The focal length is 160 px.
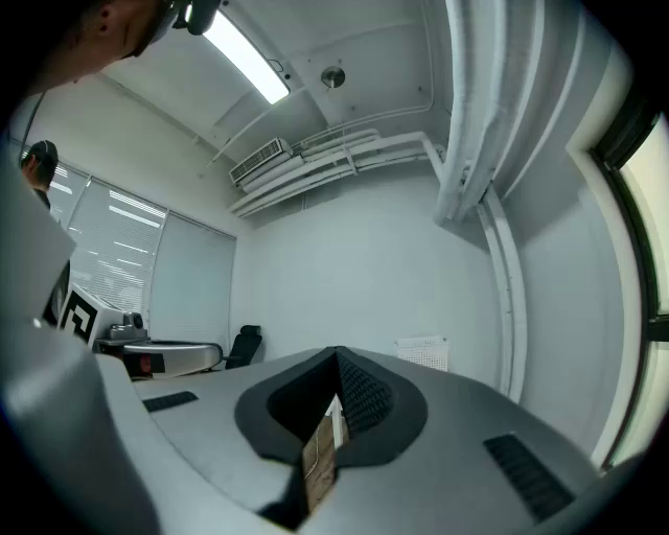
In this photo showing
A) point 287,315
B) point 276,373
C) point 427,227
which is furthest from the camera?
point 287,315

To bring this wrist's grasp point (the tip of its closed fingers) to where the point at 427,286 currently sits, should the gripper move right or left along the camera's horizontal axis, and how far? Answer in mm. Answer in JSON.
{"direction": "right", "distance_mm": 862}

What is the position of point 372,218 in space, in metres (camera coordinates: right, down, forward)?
(0.411, -0.556, 1.748)

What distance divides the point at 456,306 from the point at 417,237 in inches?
30.28

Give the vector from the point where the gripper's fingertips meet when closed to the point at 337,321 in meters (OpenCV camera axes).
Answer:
(0.011, 0.528, 1.541)

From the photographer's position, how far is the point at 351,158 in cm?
150.4

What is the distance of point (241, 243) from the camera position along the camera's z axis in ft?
7.80

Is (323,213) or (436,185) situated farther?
(323,213)

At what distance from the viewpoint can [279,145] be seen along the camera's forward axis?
143.3cm

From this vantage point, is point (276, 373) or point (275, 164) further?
point (275, 164)

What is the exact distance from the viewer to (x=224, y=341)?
184.9cm

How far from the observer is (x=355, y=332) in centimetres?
154.2

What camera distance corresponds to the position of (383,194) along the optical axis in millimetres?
1763

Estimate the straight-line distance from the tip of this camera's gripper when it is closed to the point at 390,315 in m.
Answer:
1.50

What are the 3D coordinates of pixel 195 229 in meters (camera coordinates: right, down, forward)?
(-1.913, -0.516, 1.704)

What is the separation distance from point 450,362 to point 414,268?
3.141ft

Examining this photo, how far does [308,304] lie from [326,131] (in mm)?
2066

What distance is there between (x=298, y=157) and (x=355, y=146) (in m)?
0.67

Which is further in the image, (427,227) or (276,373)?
(427,227)

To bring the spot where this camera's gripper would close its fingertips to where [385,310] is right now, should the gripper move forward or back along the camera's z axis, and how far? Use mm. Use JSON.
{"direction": "forward", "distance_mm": 1374}

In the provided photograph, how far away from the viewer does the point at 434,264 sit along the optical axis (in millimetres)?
1389

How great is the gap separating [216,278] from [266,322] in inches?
37.26

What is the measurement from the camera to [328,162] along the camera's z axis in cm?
157.4

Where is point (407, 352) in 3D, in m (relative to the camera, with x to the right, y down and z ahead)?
(0.448, 0.545, 0.890)

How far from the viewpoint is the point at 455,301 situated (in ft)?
4.08

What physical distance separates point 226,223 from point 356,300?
2256mm

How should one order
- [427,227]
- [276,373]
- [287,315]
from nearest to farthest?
[276,373] → [427,227] → [287,315]
